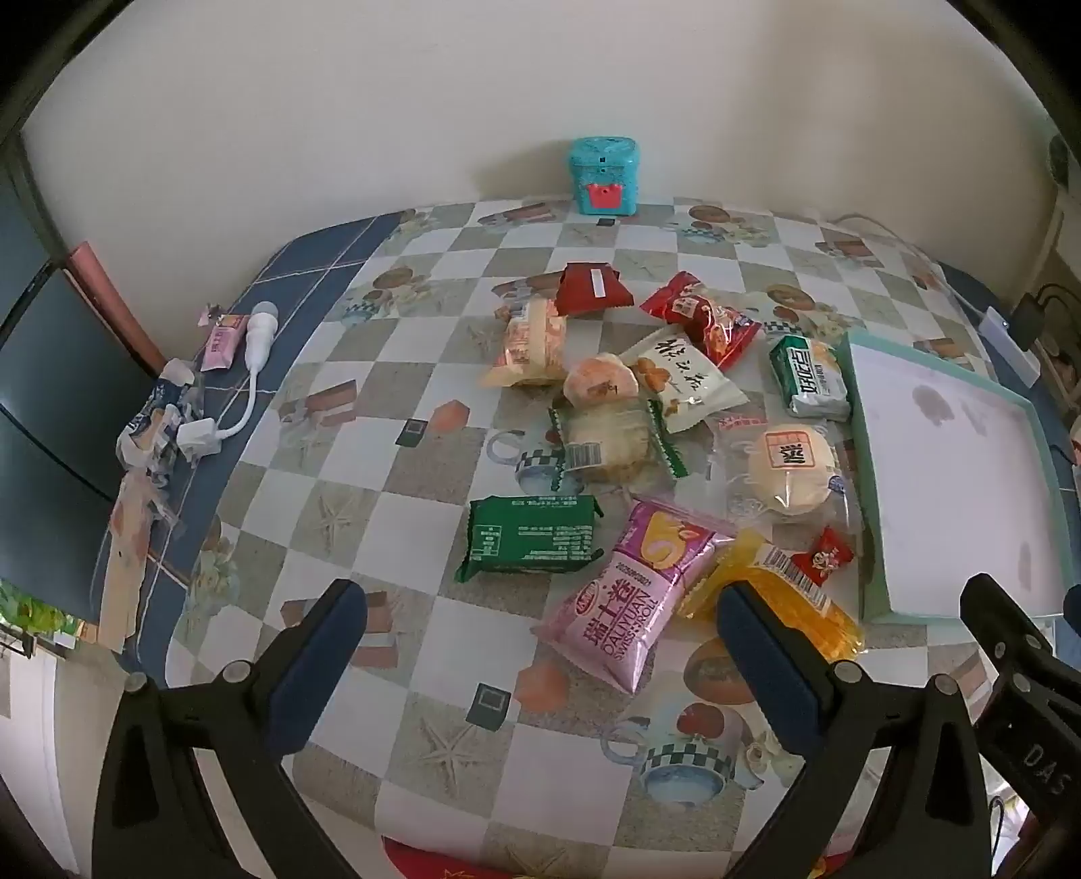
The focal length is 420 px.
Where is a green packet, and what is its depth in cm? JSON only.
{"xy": [512, 532], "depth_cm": 23.0}
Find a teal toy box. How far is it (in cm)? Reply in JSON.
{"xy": [602, 163], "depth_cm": 36.9}
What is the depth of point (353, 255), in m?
0.490
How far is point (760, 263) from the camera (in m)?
0.363
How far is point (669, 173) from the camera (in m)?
0.427
